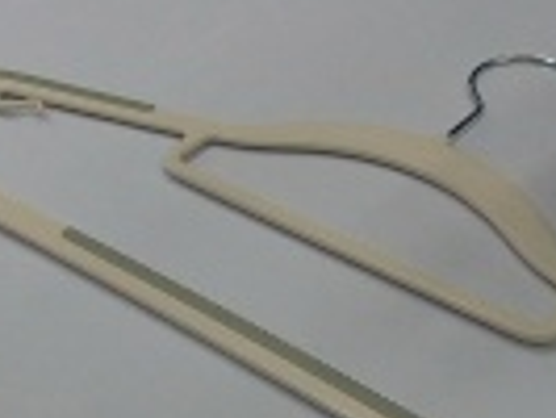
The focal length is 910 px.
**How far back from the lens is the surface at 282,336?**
27.0 cm

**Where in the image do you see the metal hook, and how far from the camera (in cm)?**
520,60, 39.2 cm

